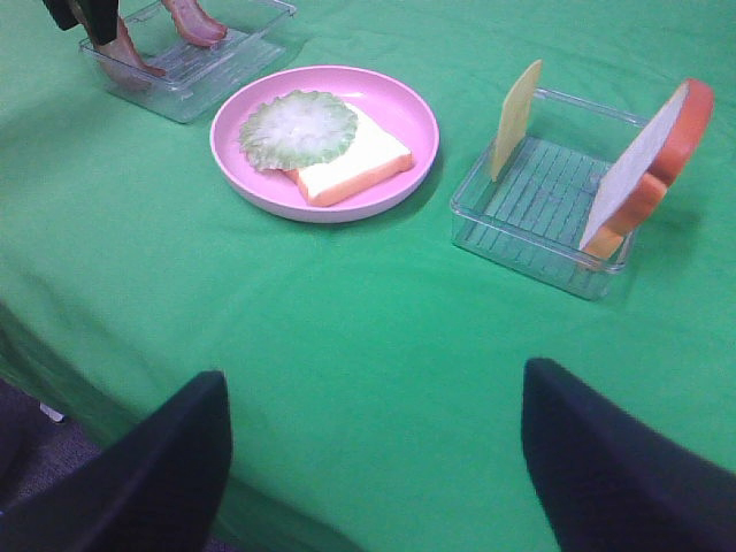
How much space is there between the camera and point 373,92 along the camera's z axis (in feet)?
1.924

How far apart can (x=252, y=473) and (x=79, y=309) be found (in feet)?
0.603

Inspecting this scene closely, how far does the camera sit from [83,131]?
0.555 meters

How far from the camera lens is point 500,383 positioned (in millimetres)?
390

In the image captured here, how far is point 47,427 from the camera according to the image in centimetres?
112.5

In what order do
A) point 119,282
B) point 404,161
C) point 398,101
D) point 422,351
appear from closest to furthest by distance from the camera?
1. point 422,351
2. point 119,282
3. point 404,161
4. point 398,101

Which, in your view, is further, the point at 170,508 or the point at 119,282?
the point at 119,282

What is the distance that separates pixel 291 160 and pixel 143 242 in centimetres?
14.0

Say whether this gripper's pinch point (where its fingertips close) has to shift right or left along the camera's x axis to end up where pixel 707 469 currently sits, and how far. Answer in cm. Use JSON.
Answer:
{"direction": "right", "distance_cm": 4.5}

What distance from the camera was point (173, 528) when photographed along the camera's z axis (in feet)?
0.289

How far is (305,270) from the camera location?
17.72 inches

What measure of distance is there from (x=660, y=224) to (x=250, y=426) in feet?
1.223

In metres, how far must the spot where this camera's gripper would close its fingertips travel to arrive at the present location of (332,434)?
0.259

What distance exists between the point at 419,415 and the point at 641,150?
258 mm

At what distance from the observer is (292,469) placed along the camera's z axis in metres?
0.353

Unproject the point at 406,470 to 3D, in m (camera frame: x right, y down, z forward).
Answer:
(0.023, 0.131, 0.351)

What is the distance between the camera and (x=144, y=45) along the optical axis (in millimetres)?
660

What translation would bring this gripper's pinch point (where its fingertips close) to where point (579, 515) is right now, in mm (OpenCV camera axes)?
(34, 12, -25)

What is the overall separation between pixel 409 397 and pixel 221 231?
0.686ft

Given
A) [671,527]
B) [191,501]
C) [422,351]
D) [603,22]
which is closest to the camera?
[671,527]

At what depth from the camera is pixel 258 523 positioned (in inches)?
14.95

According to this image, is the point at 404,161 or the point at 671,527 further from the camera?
the point at 404,161

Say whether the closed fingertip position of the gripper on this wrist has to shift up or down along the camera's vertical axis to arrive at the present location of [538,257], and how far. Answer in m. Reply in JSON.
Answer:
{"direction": "up", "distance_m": 0.029}

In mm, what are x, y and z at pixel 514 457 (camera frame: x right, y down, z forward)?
(91, 125, 358)

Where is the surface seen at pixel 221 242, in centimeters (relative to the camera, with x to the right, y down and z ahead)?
(-11.9, -1.0, 46.8)

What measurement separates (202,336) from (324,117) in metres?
0.240

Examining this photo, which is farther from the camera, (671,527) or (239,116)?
(239,116)
